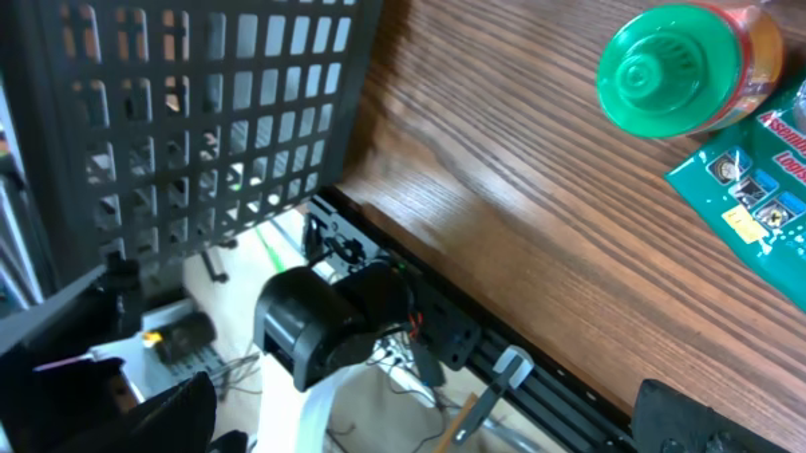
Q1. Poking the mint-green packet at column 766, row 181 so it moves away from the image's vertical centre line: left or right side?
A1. Left

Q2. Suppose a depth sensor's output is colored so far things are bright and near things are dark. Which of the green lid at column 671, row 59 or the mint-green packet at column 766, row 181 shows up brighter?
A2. The mint-green packet

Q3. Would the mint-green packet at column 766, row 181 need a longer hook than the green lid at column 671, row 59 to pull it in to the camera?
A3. Yes

